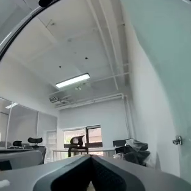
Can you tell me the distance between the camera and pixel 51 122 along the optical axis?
4.111 meters

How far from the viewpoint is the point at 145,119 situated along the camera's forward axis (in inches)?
82.38

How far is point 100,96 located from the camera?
4.214 meters

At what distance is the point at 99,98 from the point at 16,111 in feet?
10.986

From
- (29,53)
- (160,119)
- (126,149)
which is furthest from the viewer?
(29,53)

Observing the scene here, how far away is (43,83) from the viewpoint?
13.700 ft

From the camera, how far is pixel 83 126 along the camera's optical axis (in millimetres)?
4237

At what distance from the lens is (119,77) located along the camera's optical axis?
392.4 cm

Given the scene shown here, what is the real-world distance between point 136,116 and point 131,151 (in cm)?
208.9

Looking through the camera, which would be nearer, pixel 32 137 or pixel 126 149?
pixel 126 149

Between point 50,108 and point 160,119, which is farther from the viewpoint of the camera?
point 50,108

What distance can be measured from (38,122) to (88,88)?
2808 mm

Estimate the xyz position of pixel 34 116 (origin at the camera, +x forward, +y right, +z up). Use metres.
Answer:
(3.324, -2.516, -0.796)

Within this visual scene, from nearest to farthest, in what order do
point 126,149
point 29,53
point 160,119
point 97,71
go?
point 160,119 < point 126,149 < point 29,53 < point 97,71

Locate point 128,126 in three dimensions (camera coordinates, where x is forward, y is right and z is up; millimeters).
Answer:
(3502, 1352, -1221)

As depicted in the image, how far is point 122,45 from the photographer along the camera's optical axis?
2.656 m

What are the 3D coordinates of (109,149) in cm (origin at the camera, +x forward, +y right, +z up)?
(312.8, 54.6, -206.1)

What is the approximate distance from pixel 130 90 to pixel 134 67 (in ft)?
6.206

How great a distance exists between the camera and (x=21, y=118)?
275.6 cm

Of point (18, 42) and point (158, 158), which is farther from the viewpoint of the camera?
point (18, 42)

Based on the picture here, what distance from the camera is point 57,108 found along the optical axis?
4650 mm

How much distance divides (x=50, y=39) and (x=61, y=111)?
369.2cm

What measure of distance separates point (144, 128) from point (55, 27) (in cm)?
357.4
